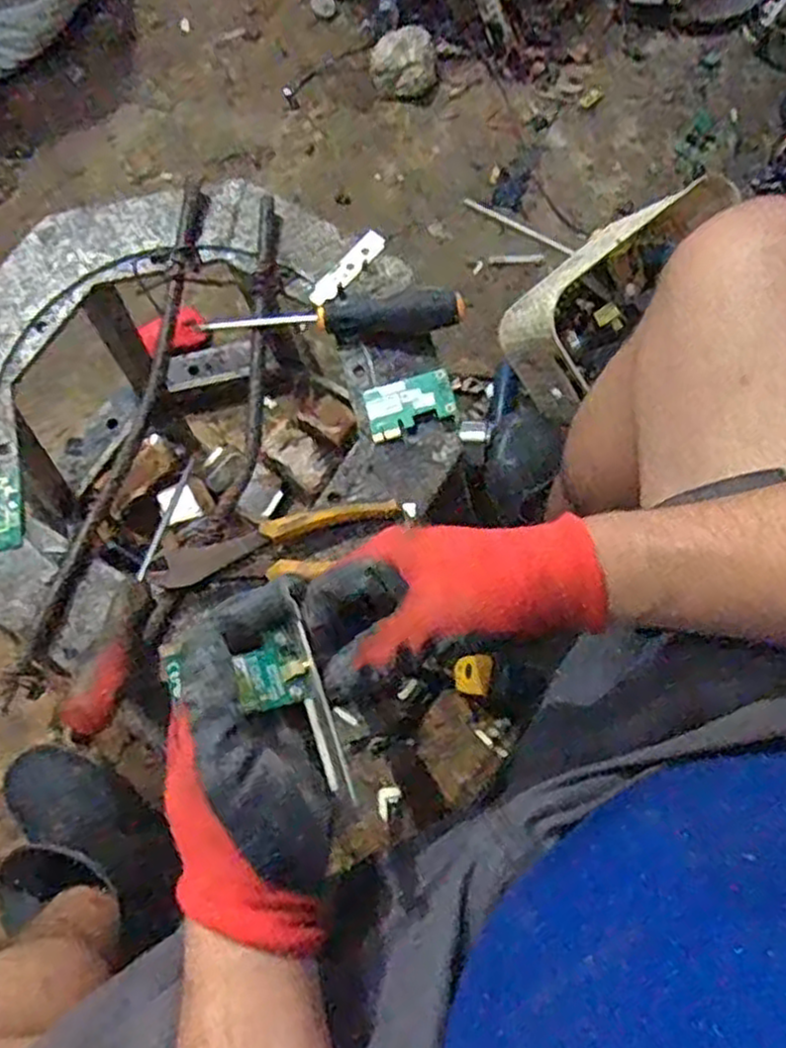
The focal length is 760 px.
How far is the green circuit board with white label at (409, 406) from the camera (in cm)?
56.6
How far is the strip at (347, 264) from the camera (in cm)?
60.7
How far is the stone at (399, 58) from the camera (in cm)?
107.3
